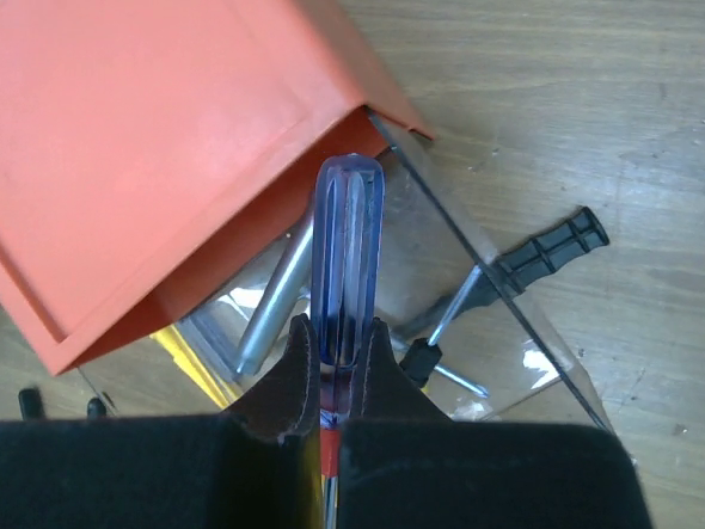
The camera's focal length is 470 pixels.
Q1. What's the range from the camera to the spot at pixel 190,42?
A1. Its depth is about 0.146 m.

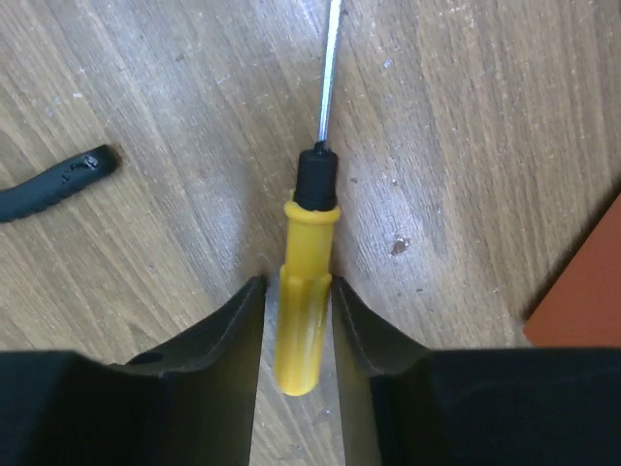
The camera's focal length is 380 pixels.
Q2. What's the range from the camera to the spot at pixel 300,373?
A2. Its depth is about 0.148 m.

